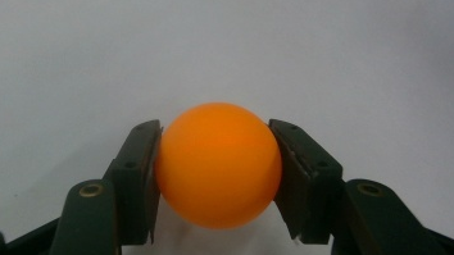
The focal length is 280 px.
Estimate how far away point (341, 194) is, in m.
0.063
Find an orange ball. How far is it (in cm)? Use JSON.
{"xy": [218, 162], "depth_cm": 6.6}
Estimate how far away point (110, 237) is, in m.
0.051
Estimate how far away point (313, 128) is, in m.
0.152
